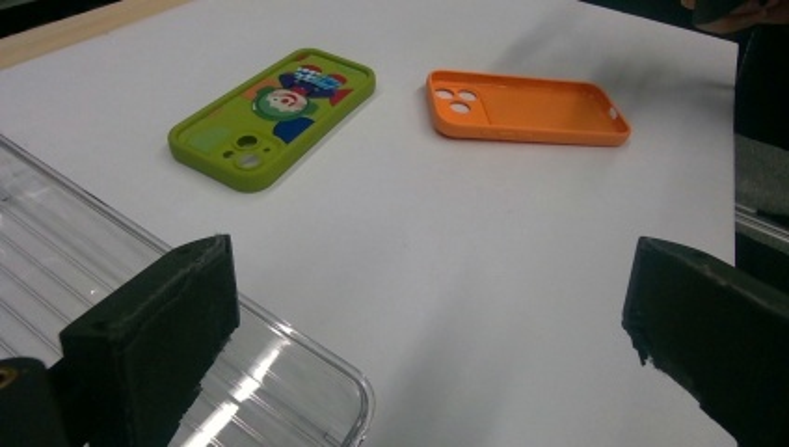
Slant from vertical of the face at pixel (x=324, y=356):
90°
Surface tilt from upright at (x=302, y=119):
89°
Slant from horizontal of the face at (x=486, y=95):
3°
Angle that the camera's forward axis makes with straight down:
40°
